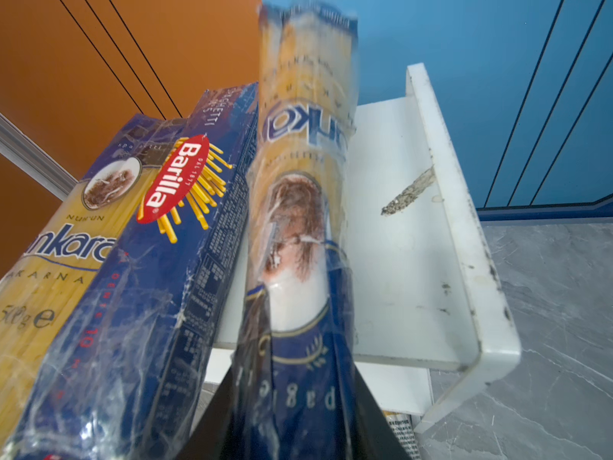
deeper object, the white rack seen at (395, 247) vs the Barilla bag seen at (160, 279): the white rack
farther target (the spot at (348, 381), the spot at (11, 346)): the spot at (11, 346)
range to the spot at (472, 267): 102 mm
